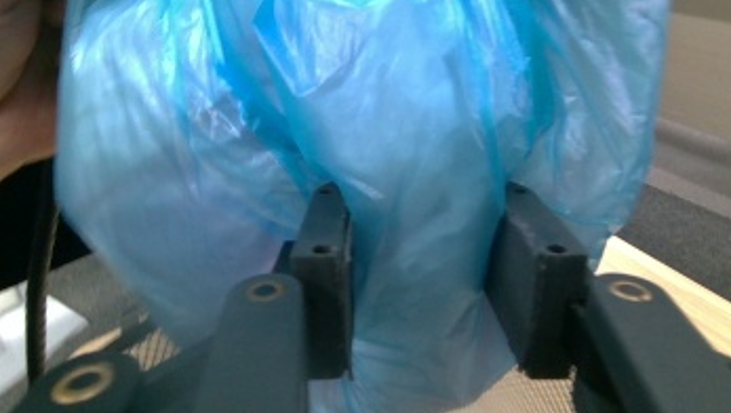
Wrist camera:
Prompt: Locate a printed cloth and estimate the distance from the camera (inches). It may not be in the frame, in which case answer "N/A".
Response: N/A

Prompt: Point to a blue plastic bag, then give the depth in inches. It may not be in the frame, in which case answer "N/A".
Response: 354,125, 3in

